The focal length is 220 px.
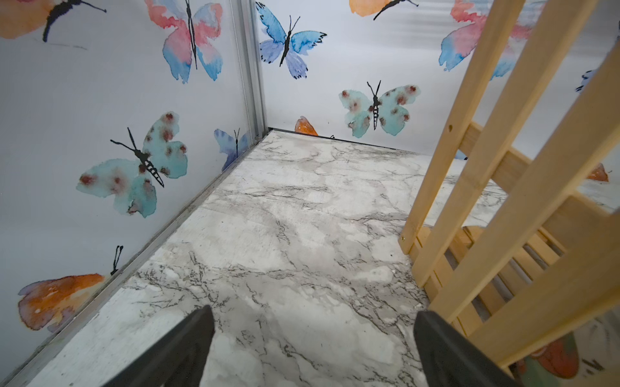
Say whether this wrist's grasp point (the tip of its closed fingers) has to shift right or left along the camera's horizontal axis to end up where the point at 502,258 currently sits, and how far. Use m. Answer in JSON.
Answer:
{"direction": "right", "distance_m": 0.111}

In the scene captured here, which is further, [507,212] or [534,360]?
[534,360]

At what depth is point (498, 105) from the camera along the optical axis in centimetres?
12.9

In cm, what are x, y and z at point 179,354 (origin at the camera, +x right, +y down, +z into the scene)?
(-4.6, 5.1, 7.5)

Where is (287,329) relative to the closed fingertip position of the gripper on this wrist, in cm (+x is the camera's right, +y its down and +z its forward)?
(-2.2, 5.7, 9.4)

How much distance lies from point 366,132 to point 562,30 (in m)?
0.375

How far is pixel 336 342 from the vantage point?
18.3cm

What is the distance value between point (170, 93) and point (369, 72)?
13.35 inches

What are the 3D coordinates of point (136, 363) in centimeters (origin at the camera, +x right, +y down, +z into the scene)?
(-5.3, 4.7, 6.5)

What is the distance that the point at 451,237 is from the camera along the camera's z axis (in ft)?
0.581

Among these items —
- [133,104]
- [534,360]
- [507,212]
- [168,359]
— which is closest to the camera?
[168,359]

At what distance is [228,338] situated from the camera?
0.183m

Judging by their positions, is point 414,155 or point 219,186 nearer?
point 219,186

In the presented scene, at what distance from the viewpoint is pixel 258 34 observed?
0.427m

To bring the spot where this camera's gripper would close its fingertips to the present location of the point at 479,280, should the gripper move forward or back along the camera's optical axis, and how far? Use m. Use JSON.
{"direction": "forward", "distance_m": 0.048}

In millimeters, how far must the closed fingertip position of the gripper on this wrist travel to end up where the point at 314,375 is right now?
105

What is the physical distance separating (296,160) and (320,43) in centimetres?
21.1

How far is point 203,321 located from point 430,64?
18.24 inches

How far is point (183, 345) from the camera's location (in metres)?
0.077

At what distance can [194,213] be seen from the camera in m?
0.289

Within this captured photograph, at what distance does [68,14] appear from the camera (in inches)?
8.35

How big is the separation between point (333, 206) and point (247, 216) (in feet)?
0.381

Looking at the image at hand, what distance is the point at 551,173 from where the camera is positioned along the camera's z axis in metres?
0.101

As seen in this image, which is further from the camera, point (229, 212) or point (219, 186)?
point (219, 186)

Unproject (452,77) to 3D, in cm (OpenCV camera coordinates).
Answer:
(24.3, -19.6, 37.7)

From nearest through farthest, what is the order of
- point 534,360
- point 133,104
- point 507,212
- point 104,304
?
point 507,212 → point 534,360 → point 104,304 → point 133,104

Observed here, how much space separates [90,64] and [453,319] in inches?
16.66
